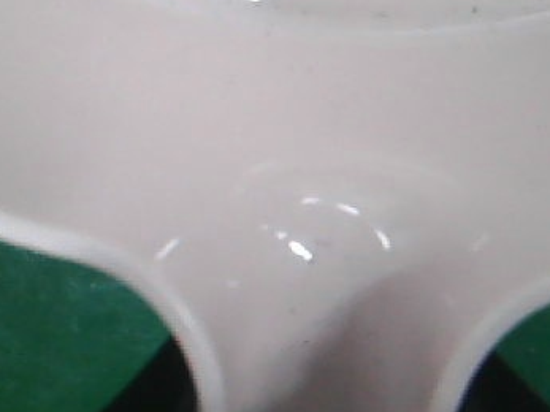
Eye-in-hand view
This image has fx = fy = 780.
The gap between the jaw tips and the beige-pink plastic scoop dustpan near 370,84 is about 4.2 cm.
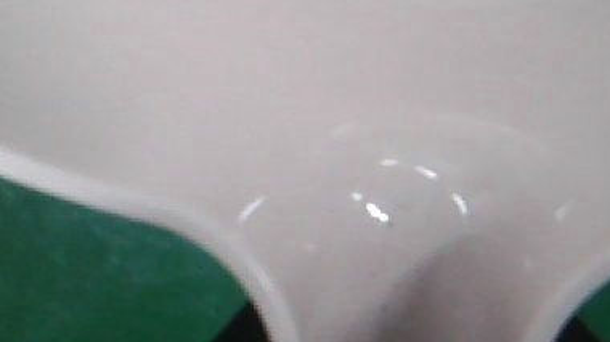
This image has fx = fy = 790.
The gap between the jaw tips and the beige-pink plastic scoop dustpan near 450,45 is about 4.2 cm.
